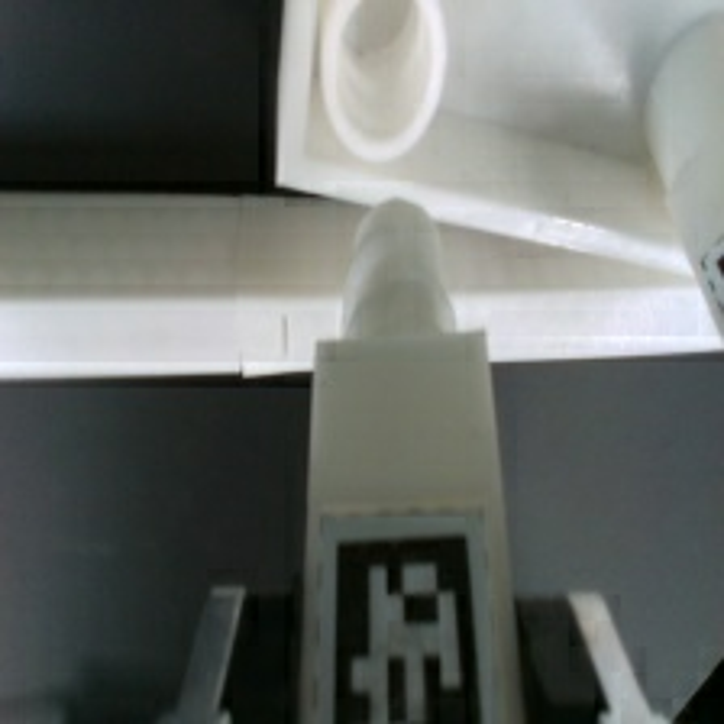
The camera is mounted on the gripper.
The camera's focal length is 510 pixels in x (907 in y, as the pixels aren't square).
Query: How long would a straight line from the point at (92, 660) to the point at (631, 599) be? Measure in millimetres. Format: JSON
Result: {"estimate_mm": 364}
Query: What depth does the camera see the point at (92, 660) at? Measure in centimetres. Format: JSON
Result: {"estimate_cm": 32.8}
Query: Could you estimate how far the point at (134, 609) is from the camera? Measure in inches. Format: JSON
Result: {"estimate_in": 12.0}
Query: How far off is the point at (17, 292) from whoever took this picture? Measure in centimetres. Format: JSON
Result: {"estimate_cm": 16.0}
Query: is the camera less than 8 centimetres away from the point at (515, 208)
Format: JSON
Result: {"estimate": false}
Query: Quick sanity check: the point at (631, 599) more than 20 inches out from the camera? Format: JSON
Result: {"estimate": false}
